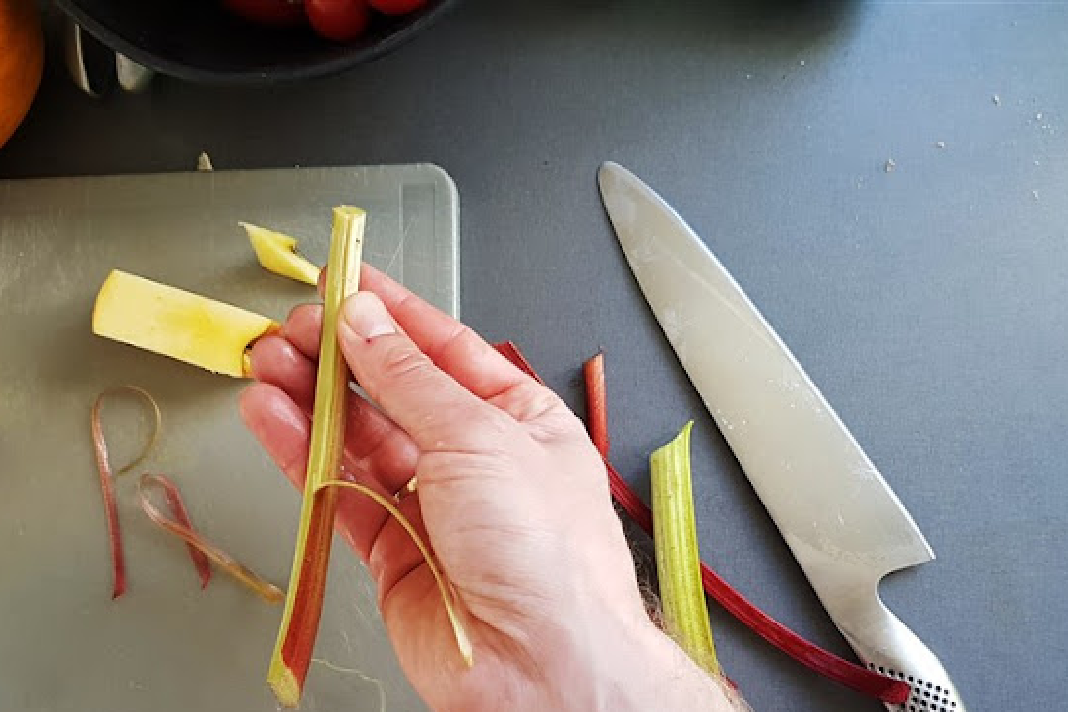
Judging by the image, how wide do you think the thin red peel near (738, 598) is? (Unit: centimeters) 0.8 centimetres
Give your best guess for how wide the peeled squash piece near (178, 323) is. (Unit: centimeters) 2.5 centimetres
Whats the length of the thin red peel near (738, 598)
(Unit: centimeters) 19.5 centimetres
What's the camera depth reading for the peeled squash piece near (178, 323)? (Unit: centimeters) 58.6 centimetres
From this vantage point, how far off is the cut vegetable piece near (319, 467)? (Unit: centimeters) 51.6 centimetres
